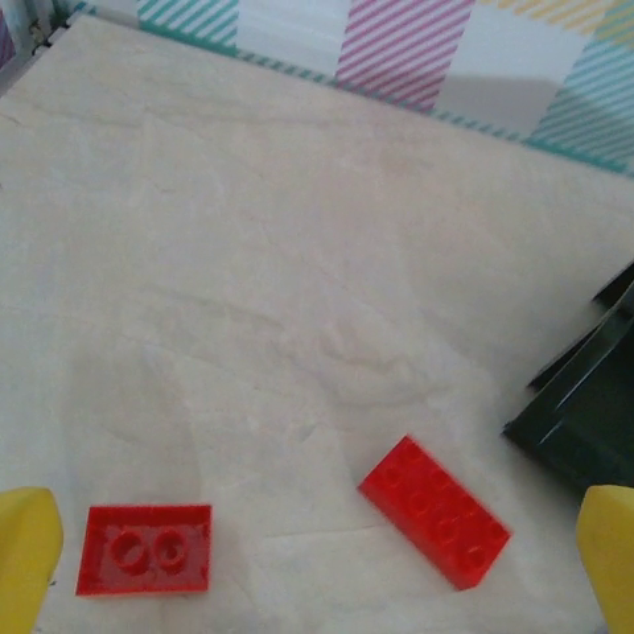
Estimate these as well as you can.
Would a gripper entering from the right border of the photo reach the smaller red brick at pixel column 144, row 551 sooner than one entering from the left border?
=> No.
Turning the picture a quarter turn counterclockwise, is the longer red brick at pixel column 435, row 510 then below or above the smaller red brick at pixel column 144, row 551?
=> Above.
